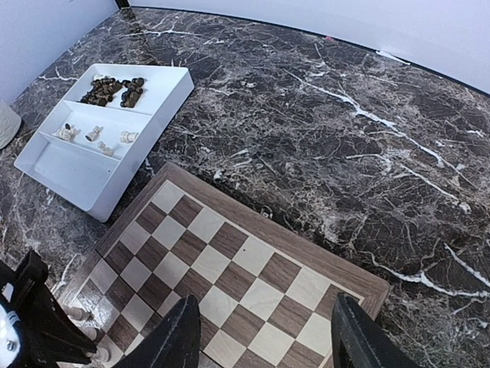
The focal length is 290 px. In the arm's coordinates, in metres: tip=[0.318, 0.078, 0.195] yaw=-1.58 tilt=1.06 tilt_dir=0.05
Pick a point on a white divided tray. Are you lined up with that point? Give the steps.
White divided tray: at (91, 179)
Spot straight below the gripper: (289, 330)
Offset right in the picture ≈ -0.284 m
Offset up in the picture ≈ 0.190 m
Picture right, in the arm's axes = (cos(yaw), sin(yaw)) = (cos(-1.58), sin(-1.58)) = (-0.009, -1.000)
Picture up, in the arm's axes = (-sin(yaw), cos(yaw)) = (1.000, -0.009)
Move = offset right * picture right + offset up * picture up = -0.284 * (-0.009, -1.000) + 0.190 * (1.000, -0.009) = (0.193, 0.282) m
Goal = tip + move = (0.318, 0.078) + (0.193, 0.282) = (0.511, 0.360) m
Length of the move = sqrt(0.193^2 + 0.282^2) = 0.342 m
Lined up (within 0.02 m)? 0.342 >= 0.02, so no
